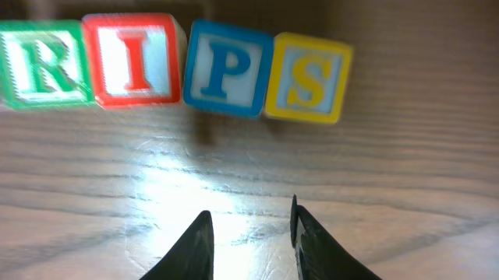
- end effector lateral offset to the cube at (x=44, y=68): left 6.8 cm
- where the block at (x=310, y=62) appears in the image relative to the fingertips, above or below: above
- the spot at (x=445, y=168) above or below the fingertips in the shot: above
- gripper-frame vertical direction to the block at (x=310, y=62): up
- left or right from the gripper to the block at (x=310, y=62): right
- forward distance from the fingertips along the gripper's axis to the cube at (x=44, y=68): 1.4 cm
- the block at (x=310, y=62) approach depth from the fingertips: 2.4 cm
